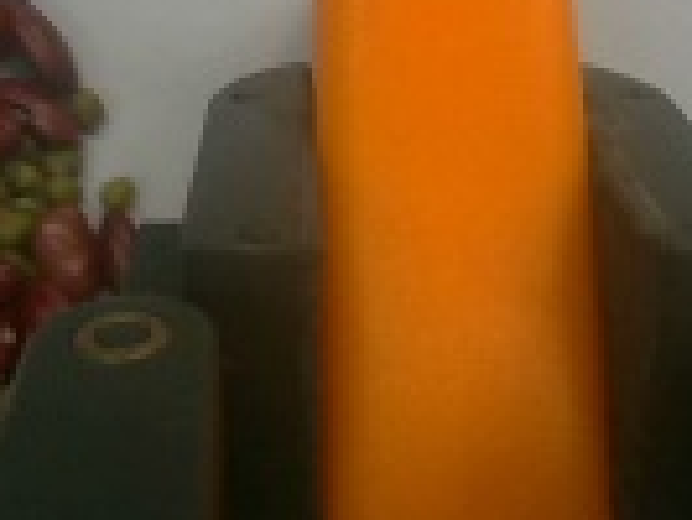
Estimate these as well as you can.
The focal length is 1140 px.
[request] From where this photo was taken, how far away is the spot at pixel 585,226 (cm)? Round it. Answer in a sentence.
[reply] Along the camera's viewing axis, the spot at pixel 585,226 is 8 cm out.
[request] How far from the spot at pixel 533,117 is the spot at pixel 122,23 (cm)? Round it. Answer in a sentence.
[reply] Measured in 3D, the distance from the spot at pixel 122,23 to the spot at pixel 533,117 is 10 cm.
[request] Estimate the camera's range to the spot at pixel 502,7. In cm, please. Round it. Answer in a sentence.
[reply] Along the camera's viewing axis, the spot at pixel 502,7 is 8 cm out.
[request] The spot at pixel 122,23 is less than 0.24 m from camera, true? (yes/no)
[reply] yes
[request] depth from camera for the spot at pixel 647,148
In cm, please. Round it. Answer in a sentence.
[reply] Seen from the camera, the spot at pixel 647,148 lies at a depth of 8 cm.
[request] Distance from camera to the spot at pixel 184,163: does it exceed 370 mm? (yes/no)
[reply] no
